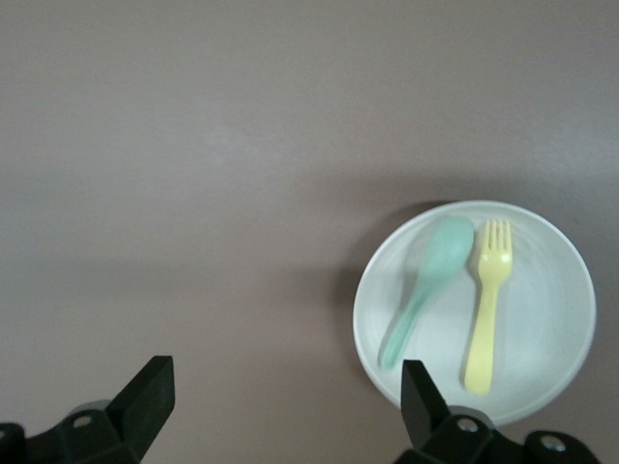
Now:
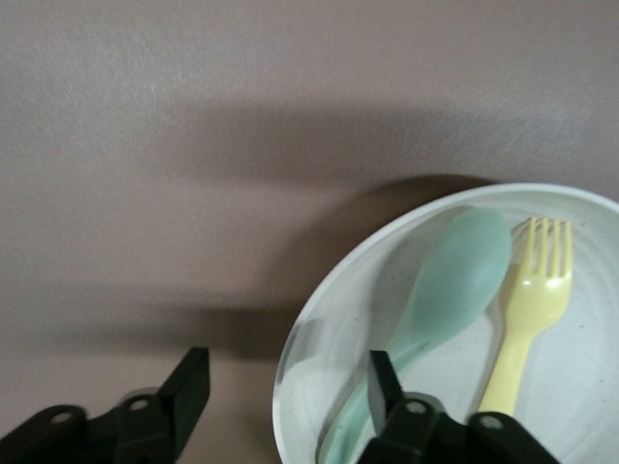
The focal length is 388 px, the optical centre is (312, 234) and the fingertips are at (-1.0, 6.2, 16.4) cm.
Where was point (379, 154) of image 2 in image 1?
[402, 192]
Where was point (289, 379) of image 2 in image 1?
[361, 310]
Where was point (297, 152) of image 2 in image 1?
[360, 194]
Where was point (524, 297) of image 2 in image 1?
[487, 264]
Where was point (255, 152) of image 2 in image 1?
[340, 195]
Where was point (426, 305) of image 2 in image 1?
[431, 268]
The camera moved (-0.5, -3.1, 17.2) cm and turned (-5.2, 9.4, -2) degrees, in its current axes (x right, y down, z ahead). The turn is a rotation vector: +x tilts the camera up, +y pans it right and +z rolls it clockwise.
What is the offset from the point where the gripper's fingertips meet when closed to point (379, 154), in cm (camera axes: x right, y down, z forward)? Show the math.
In image 1: (402, 192)
Lens distortion: small
Corrected for the turn = (402, 192) rotated by (5.2, -9.4, 2) degrees = (340, 159)
Disparity in x = 340 - 379 = -39 px
Pixels from centre = 340 - 312 = 28 px
Depth = (focal length × move right - pixels from centre × move ahead) / disparity = (388 × (-0.5) - 28 × 17.2) / (-39) = (-194 - 481.6) / (-39) = -675.6 / (-39) = 17.3 cm
Right of the camera = (x - centre x) × depth / focal length = (379 - 312) × 17.3 / 388 = 3.0 cm
Down from the camera = (y - centre y) × depth / focal length = (154 - 234) × 17.3 / 388 = -3.6 cm
Offset = (right, down, depth) - fingertips = (3.0, -3.6, 17.3) - (-1.0, 6.2, 16.4) = (4.0, -9.8, 0.9) cm
Is that point where the fingertips would close? no
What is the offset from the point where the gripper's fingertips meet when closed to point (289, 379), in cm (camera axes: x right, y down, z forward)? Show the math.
In image 1: (361, 310)
Lens distortion: small
Corrected for the turn = (361, 310) rotated by (5.2, -9.4, 2) degrees = (295, 274)
Disparity in y = 274 - 379 = -105 px
Pixels from centre = 274 - 234 = 40 px
Depth = (focal length × move down - pixels from centre × move ahead) / disparity = (388 × (-3.1) - 40 × 17.2) / (-105) = (-1202.8 - 688) / (-105) = -1890.8 / (-105) = 18.0 cm
Right of the camera = (x - centre x) × depth / focal length = (289 - 312) × 18.0 / 388 = -1.1 cm
Down from the camera = (y - centre y) × depth / focal length = (379 - 234) × 18.0 / 388 = 6.7 cm
Offset = (right, down, depth) - fingertips = (-1.1, 6.7, 18.0) - (-1.0, 6.2, 16.4) = (-0.1, 0.5, 1.6) cm
Is that point where the fingertips would close? no
